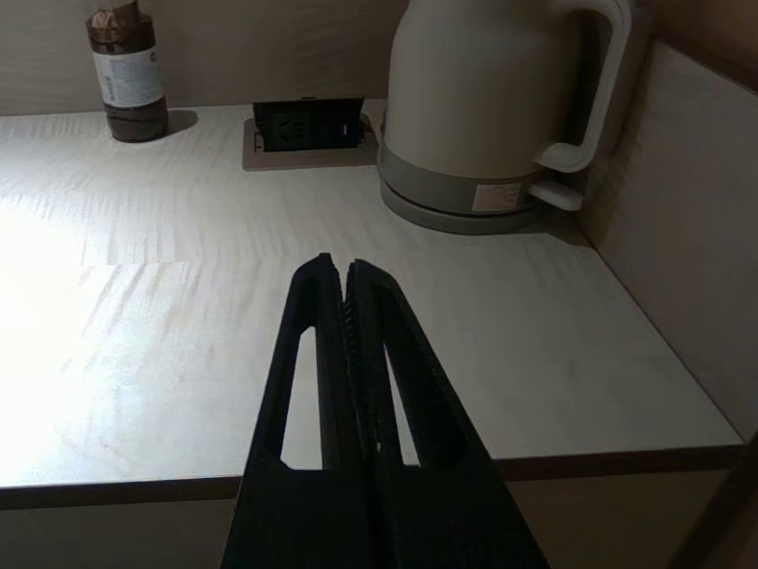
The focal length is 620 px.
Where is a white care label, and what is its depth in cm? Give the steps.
Location: (128, 72)
Endpoints: (100, 82), (158, 71)
Size in the image = sqrt((158 - 100)**2 + (82 - 71)**2) = 59 px
Real size ~ 5.9 cm
Distance from the camera = focal length * real size / size in the image = 620 * 5.9 / 59 = 62.0 cm
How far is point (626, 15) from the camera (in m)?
0.365
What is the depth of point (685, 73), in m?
0.356
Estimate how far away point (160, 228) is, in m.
0.517
